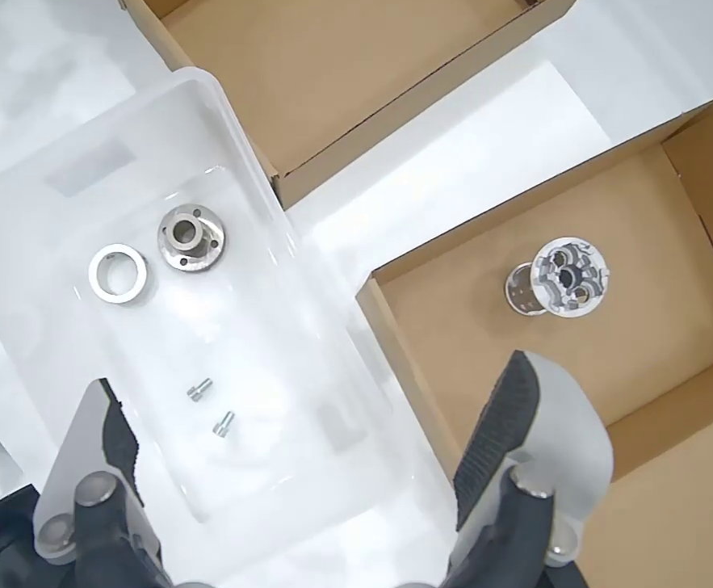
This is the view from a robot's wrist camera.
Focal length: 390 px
Operator: Which lies at the greater depth: point 529,437 or point 171,332?
Robot: Looks like point 171,332.
Operator: What distance separates point 216,221 from the camera, in mm?
Robot: About 329 millimeters.
Operator: is point 590,4 more distant from the lens than point 10,251
True or false?
Robot: true
